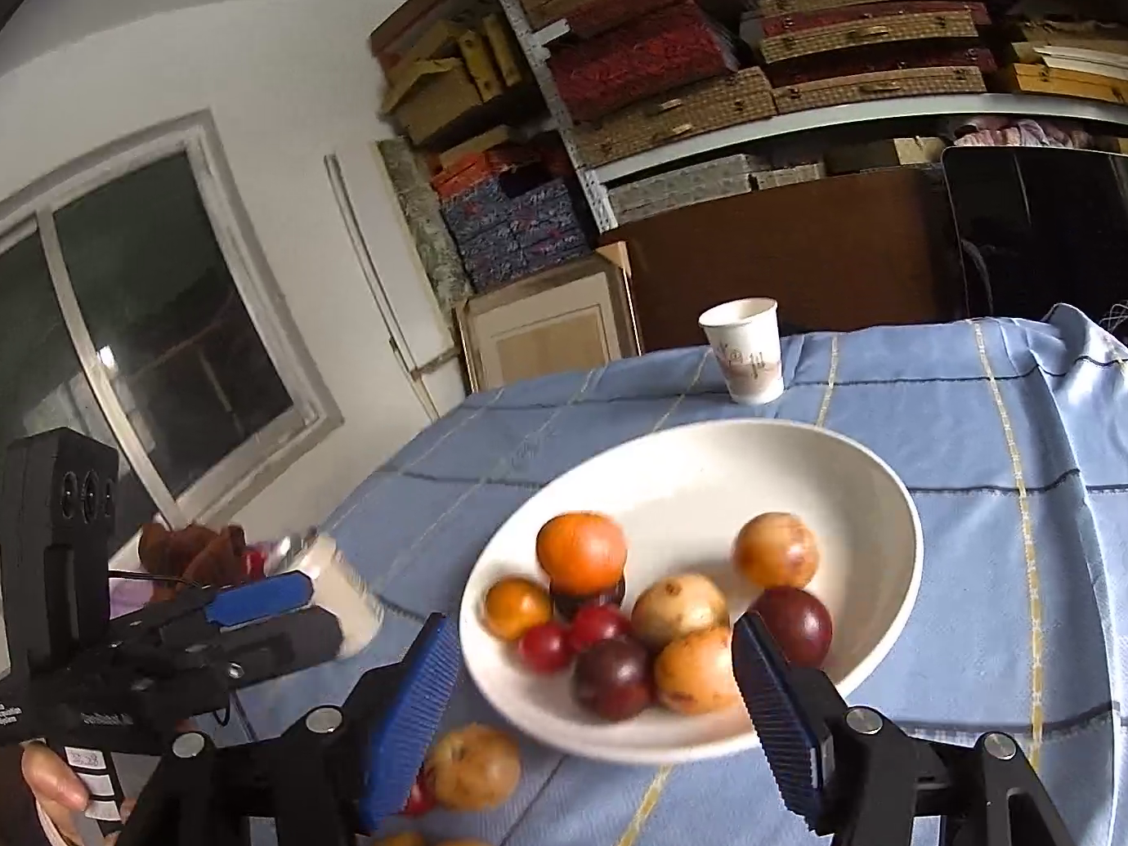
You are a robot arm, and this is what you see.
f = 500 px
Question: Suppose a laser rangefinder on the camera measures both. Which reflection returns sooner, the red tomato seen at (542, 648) or the paper cup seen at (741, 331)?
Answer: The red tomato

Question: If the picture were reflected across its vertical centre line, is the paper cup seen at (741, 331) then to the right or left of the red tomato seen at (542, 648)?
Answer: Left

